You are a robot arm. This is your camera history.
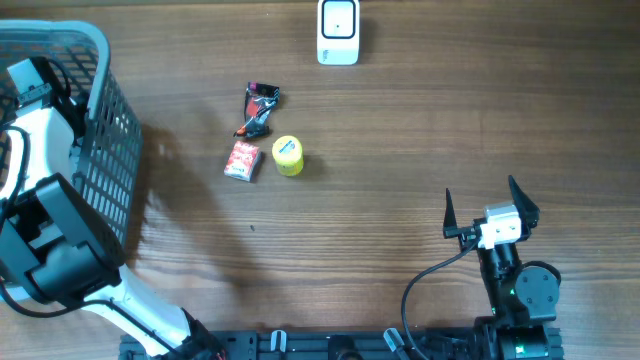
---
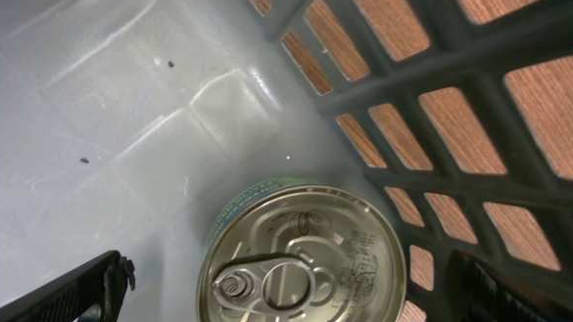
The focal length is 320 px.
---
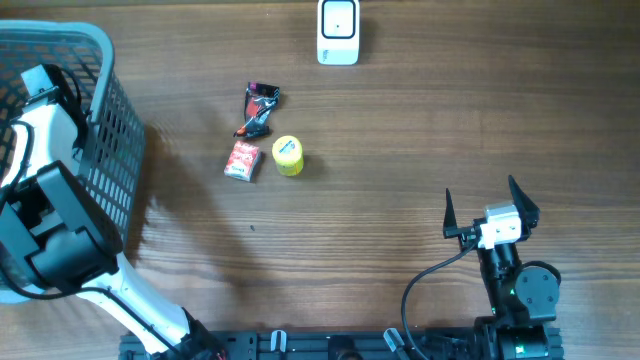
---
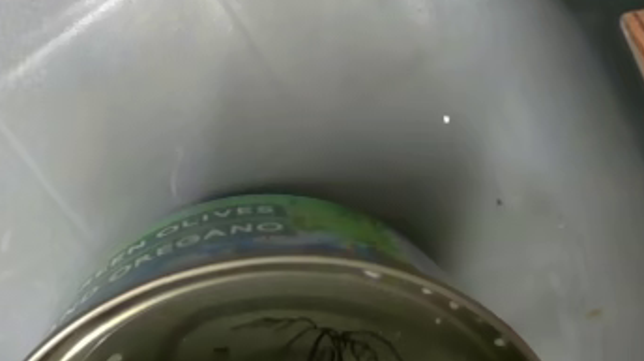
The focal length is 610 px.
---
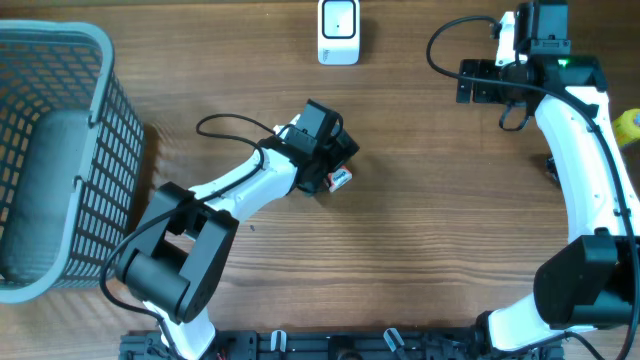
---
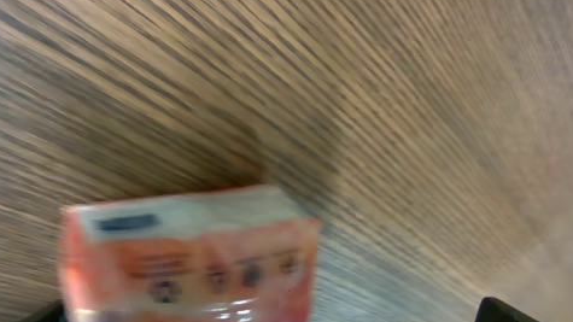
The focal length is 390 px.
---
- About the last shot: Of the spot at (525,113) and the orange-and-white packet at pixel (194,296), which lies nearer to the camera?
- The orange-and-white packet at pixel (194,296)
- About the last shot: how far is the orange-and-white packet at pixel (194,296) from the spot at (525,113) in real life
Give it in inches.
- About 6.3 inches
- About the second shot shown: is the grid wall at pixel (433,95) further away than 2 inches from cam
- Yes
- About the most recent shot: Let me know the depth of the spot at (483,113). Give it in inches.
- About 6.1 inches
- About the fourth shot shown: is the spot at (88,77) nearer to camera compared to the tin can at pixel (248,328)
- No
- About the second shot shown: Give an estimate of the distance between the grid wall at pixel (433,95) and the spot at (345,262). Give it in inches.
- About 2.7 inches
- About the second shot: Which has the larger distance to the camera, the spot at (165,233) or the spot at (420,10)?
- The spot at (165,233)
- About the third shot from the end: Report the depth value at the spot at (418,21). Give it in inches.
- About 4.0 inches
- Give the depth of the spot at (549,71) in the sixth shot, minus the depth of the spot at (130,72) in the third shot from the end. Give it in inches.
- 2.9 inches
